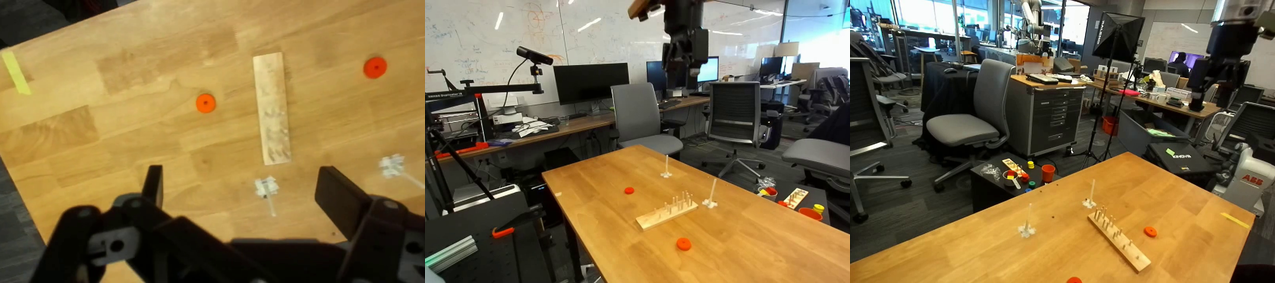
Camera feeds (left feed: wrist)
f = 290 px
[request] Where along the depth axis is the wooden stand at pixel x=271, y=90, counting from the camera?
A: 260 millimetres
B: 547 millimetres
[reply] B
[request] Check the length of the wooden stand at pixel x=271, y=90.
A: 101 millimetres
B: 46 millimetres
C: 218 millimetres
[reply] C
[request] how wide is the wooden stand at pixel x=271, y=90, more than 30 millimetres?
A: Yes
B: No
[reply] A
[request] Please report the distance between the lens and the bench at pixel x=129, y=137.
A: 600 millimetres
B: 1072 millimetres
C: 336 millimetres
[reply] A
